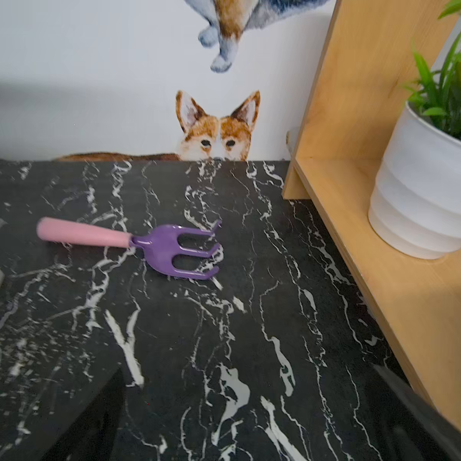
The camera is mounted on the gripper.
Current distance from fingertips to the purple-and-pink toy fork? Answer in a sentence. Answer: The purple-and-pink toy fork is located 246 mm from the end effector's fingertips.
